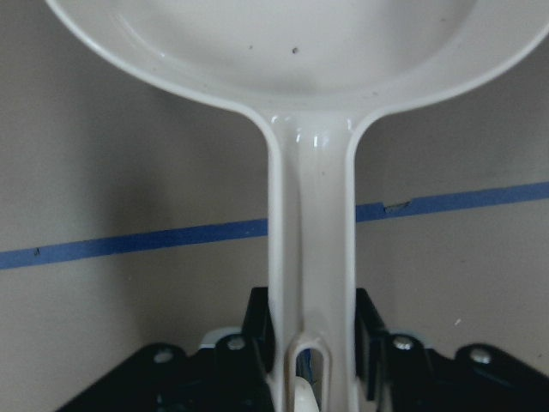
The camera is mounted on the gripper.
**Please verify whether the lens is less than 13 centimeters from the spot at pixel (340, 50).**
no

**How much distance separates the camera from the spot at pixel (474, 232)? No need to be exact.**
Approximately 23 centimeters.

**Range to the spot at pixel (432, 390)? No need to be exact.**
9 centimeters from the camera.

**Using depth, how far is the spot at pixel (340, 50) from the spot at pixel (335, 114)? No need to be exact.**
I'd say 6 centimeters.

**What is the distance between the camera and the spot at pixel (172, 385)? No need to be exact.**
Close to 9 centimeters.

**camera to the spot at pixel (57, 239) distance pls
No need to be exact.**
It's 21 centimeters away.

